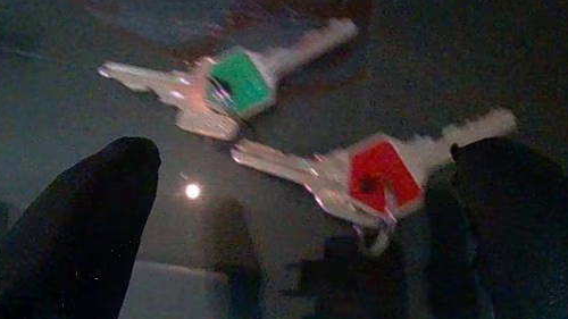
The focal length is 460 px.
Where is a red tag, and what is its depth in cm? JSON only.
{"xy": [379, 168], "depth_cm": 12.5}
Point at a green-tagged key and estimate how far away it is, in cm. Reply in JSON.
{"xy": [245, 76], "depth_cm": 13.6}
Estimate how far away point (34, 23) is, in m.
0.16
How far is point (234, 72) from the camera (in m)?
0.14
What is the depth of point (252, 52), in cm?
14.1
